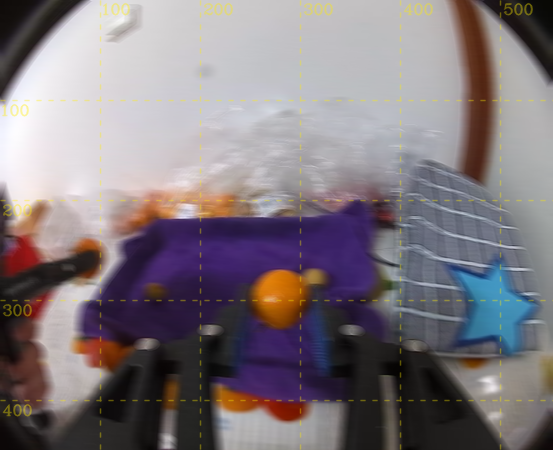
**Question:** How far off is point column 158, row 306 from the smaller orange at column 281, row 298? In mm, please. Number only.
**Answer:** 210

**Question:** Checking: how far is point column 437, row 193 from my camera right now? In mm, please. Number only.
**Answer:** 264

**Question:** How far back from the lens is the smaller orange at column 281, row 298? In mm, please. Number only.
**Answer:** 107

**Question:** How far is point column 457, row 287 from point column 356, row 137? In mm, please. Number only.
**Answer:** 236

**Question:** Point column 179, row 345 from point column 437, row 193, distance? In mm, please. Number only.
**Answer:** 364

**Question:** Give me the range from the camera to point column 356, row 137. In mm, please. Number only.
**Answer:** 263

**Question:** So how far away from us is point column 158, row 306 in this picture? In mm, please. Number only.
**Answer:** 232

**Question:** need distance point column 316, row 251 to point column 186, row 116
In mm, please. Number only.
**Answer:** 372

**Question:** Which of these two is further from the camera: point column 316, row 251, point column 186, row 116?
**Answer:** point column 186, row 116

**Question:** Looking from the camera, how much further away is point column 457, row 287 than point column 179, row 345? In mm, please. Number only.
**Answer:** 108

